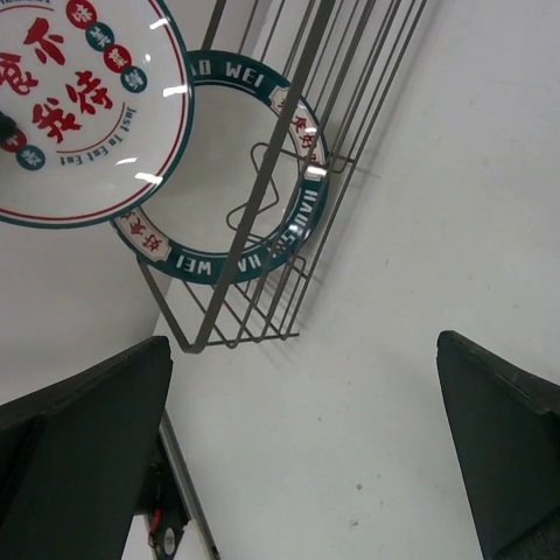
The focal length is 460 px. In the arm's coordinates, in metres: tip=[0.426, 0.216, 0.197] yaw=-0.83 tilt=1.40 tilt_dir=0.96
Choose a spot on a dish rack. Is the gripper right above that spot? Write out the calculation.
Dish rack: at (329, 64)
Going straight down, the gripper lands at: (552, 398)
Error right in the image: about -0.154 m
Error up in the image: about 0.380 m
Image right, in the arm's axes = (cos(yaw), sin(yaw)) = (cos(-0.83), sin(-0.83)) = (0.675, -0.738)
Image up, in the arm's axes = (-sin(yaw), cos(yaw)) = (0.738, 0.675)
Move = error right * image right + error up * image up = -0.154 * (0.675, -0.738) + 0.380 * (0.738, 0.675) = (0.176, 0.370) m
Goal = tip + move = (0.426, 0.216) + (0.176, 0.370) = (0.602, 0.586) m
Length of the move = sqrt(0.176^2 + 0.370^2) = 0.410 m
Lined up (within 0.02 m)? 0.410 >= 0.02, so no
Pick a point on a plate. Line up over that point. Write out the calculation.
Plate: at (88, 75)
Going straight down, the gripper lands at: (552, 398)
Error right in the image: about -0.167 m
Error up in the image: about 0.223 m
Image right, in the arm's axes = (cos(yaw), sin(yaw)) = (cos(-0.83), sin(-0.83)) = (0.675, -0.738)
Image up, in the arm's axes = (-sin(yaw), cos(yaw)) = (0.738, 0.675)
Move = error right * image right + error up * image up = -0.167 * (0.675, -0.738) + 0.223 * (0.738, 0.675) = (0.052, 0.274) m
Goal = tip + move = (0.426, 0.216) + (0.052, 0.274) = (0.478, 0.490) m
Length of the move = sqrt(0.052^2 + 0.274^2) = 0.279 m
Lined up to begin with (within 0.02 m)? 0.279 >= 0.02, so no
